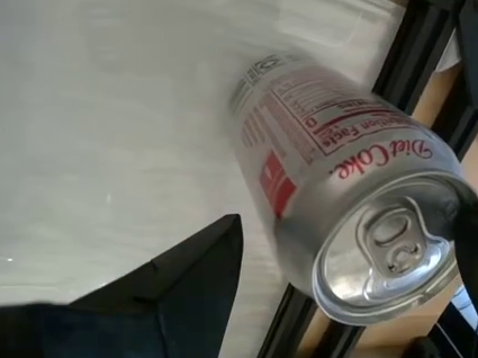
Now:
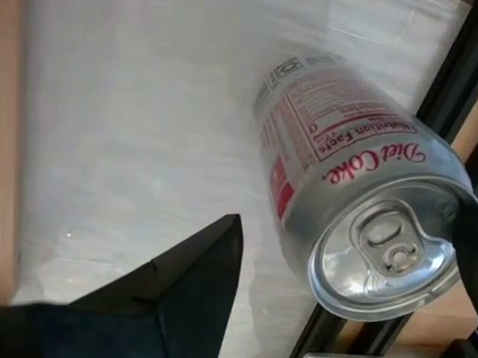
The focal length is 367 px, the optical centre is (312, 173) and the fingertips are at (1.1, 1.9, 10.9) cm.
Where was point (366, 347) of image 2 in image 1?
[327, 356]
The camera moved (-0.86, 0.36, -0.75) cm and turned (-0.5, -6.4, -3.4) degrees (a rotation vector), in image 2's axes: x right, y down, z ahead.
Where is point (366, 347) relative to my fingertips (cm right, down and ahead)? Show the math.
In image 1: (327, 356)
Lens distortion: small
Without the rotation = (327, 356) rotated by (0.5, 6.4, 3.4) degrees = (357, 355)
Parallax in x = 357 - 366 = -9 px, too small to triangulate
Depth by eye ≈ 31.8 cm
Right of the camera = (x - centre x) × depth / focal length = (366 - 312) × 31.8 / 367 = 4.7 cm
Down from the camera = (y - centre y) × depth / focal length = (347 - 173) × 31.8 / 367 = 15.1 cm
From the fingertips = (right, down, depth) - fingertips = (4.7, 15.1, 31.8) - (1.1, 1.9, 10.9) = (3.6, 13.2, 20.9) cm
Would closing now pinch that exact spot? no
